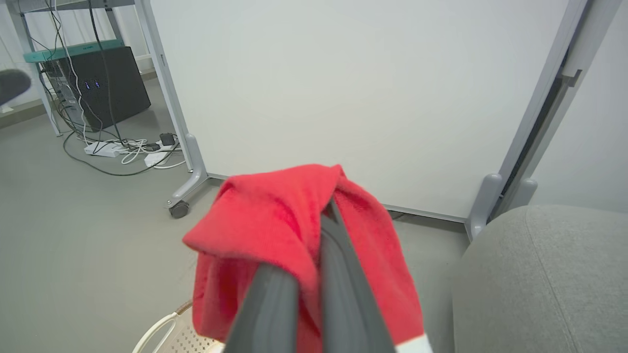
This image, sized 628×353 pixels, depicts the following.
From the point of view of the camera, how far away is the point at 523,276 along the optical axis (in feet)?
0.926

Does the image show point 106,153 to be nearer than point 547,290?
No

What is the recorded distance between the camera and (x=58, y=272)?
0.647m

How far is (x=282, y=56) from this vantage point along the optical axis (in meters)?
0.598

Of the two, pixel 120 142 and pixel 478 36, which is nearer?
pixel 478 36

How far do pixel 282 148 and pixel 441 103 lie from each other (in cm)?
45.1

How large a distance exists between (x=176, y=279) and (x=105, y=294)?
0.179 metres

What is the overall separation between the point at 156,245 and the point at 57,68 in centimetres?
127.1

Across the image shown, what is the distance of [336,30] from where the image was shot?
53.1 cm

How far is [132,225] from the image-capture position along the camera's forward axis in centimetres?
80.3

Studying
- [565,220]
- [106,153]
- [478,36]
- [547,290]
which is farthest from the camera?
[106,153]

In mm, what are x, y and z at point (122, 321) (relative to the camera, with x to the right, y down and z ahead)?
(-445, 347, 539)

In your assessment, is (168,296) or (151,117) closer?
(168,296)

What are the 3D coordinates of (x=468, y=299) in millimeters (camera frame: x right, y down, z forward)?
(253, 204, 378)

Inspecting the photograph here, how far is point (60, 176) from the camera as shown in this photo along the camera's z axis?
1075 mm

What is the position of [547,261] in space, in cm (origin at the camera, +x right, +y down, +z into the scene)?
(28.5, 10.6, 27.4)

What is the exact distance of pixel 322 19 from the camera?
0.526 metres

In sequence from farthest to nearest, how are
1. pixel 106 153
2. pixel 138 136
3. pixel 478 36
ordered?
pixel 138 136, pixel 106 153, pixel 478 36

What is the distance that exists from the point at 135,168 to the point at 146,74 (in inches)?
70.42

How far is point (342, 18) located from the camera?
51.4cm

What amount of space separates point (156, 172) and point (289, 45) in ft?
2.876

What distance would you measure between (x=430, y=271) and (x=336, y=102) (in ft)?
1.680

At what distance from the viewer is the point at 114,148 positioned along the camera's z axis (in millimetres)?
1246
